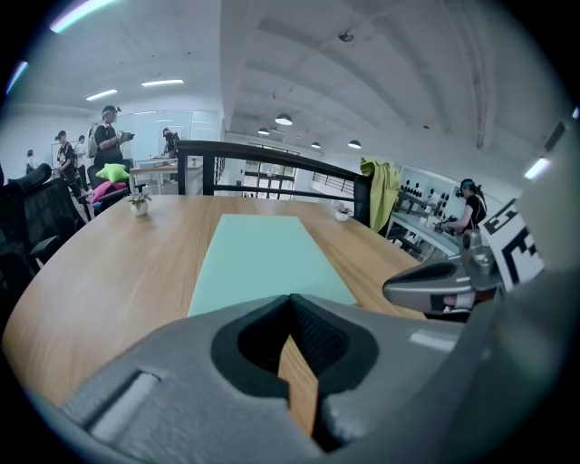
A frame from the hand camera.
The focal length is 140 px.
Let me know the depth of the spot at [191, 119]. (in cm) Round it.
Looks like 315 cm.
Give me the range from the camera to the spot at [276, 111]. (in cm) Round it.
Looks like 471 cm.
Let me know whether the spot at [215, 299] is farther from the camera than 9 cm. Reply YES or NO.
YES
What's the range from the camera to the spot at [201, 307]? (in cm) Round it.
It's roughly 13 cm from the lens.
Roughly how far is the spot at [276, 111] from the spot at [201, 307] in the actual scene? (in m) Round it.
6.75 m
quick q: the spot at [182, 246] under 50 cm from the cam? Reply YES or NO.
YES
